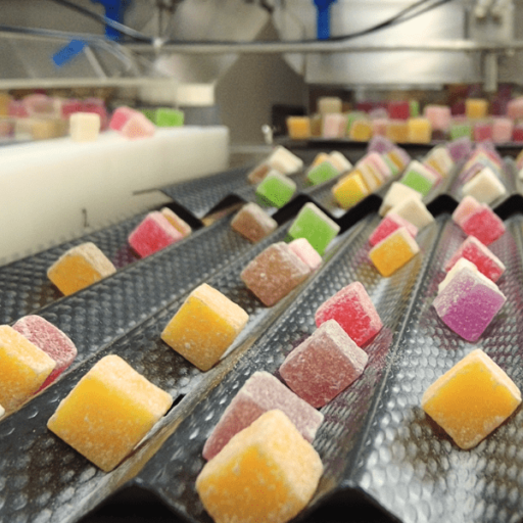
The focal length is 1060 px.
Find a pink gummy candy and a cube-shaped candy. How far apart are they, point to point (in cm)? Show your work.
Pink gummy candy: pixel (258, 405), depth ≈ 23.5 cm
Cube-shaped candy: pixel (109, 412), depth ≈ 24.4 cm
Offset in the image plane ≈ 3.5 cm
Depth offset = 24.4 - 23.5 = 0.9 cm
Distance = sqrt(offset in the image plane^2 + depth offset^2) = sqrt(3.5^2 + 0.9^2) = 3.6 cm
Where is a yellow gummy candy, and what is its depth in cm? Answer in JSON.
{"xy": [471, 399], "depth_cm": 24.4}
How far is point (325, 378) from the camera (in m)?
0.269
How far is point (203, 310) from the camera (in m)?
0.291
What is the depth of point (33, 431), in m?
0.249
